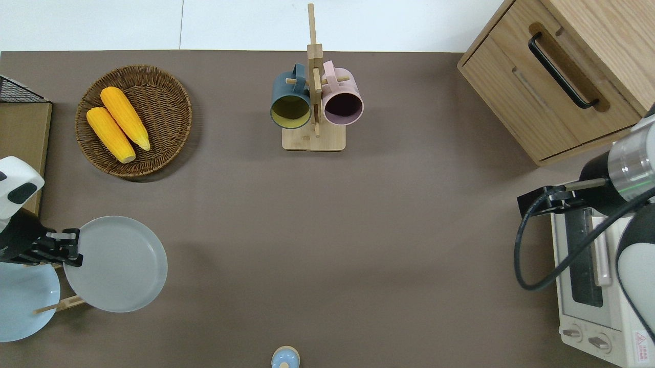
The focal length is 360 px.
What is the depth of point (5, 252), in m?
0.474
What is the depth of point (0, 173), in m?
0.455
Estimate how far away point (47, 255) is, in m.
0.542
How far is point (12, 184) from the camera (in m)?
0.447
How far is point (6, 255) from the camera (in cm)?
47.8
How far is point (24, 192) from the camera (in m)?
0.459
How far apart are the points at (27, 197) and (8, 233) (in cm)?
5.2
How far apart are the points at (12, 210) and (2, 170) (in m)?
0.056
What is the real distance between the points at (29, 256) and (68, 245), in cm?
6.1
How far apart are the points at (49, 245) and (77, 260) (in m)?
0.081
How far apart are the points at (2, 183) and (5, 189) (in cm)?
1.1
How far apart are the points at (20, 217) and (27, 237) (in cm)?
3.0
